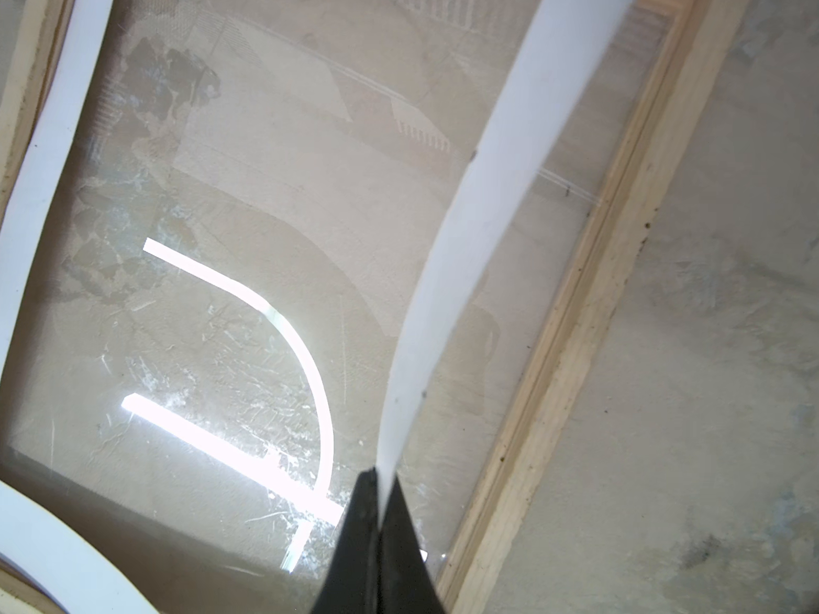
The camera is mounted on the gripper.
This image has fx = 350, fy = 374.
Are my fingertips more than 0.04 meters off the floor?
yes

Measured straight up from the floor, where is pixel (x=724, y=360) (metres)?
about 0.000 meters

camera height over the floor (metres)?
about 0.190 meters

